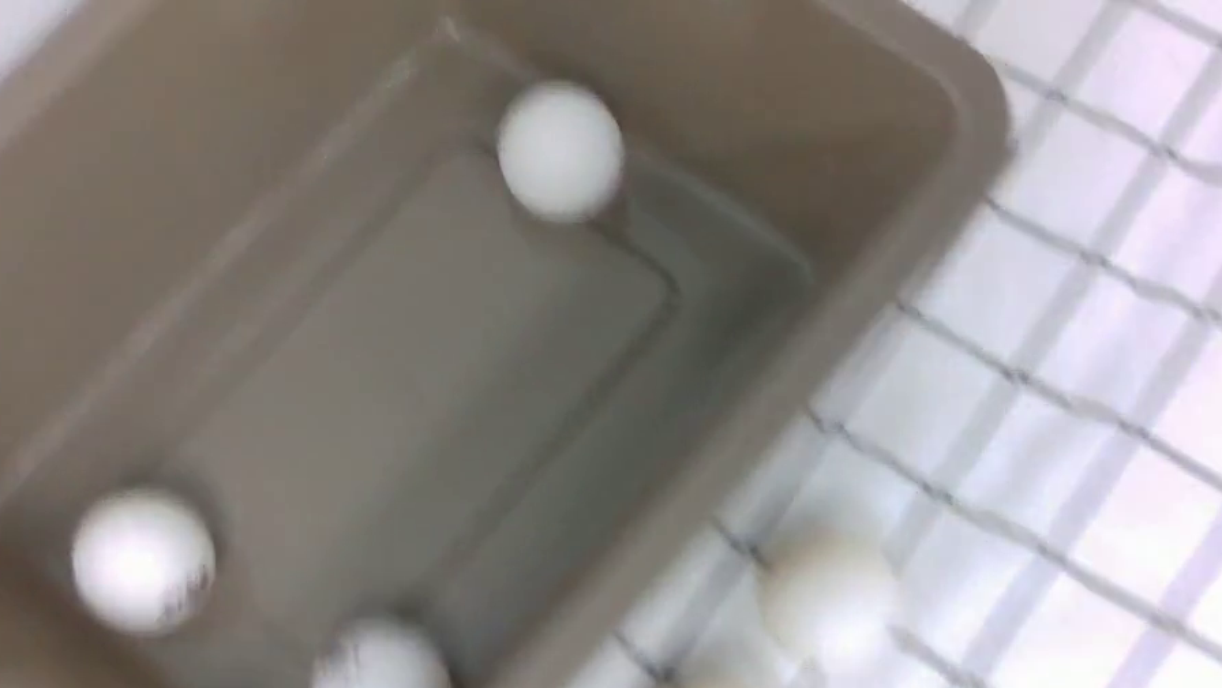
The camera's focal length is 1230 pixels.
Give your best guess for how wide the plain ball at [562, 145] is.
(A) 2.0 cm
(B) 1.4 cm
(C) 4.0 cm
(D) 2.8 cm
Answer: (C)
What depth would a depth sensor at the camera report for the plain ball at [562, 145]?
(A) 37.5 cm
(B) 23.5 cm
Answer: (A)
